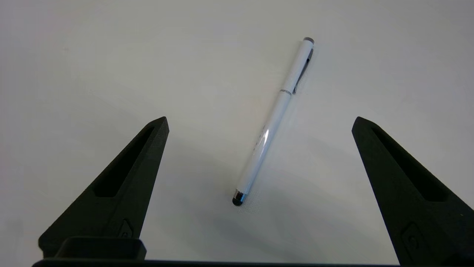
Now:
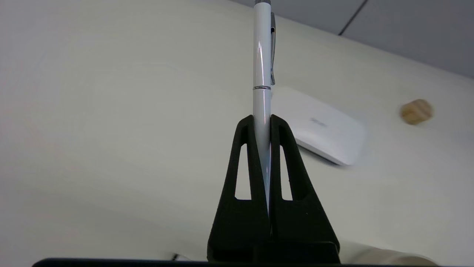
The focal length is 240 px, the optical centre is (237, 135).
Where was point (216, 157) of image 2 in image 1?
[423, 140]
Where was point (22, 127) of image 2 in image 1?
[147, 67]
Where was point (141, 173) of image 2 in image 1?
[301, 149]
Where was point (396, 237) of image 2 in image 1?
out of view
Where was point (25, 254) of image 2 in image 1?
[151, 235]
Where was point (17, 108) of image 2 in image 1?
[142, 42]
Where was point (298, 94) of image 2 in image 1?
out of view
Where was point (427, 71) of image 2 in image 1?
out of view
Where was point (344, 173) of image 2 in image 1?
out of view
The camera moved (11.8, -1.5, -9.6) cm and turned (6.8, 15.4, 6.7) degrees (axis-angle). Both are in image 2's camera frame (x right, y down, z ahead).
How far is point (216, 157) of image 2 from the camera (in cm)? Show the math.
Match in image 1: (423, 140)
Lens distortion: small
Corrected for the turn = (423, 140) rotated by (-6.8, -15.4, -6.7) degrees = (337, 151)
Parallax in x = 337 - 216 = 121 px
Pixels from centre = 337 - 237 = 100 px
Depth = (focal length * move right - pixels from centre * move ahead) / parallax = (240 * 11.8 - 100 * (-9.6)) / 121 = (2832 - (-960)) / 121 = 3792 / 121 = 31.3 cm
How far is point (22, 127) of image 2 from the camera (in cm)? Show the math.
Match in image 1: (147, 67)
Lens distortion: small
Corrected for the turn = (147, 67) rotated by (-6.8, -15.4, -6.7) degrees = (60, 105)
Parallax in x = 60 - 22 = 38 px
Pixels from centre = 60 - 237 = -177 px
Depth = (focal length * move right - pixels from centre * move ahead) / parallax = (240 * 11.8 - (-177) * (-9.6)) / 38 = (2832 - 1699.2) / 38 = 1132.8 / 38 = 29.8 cm
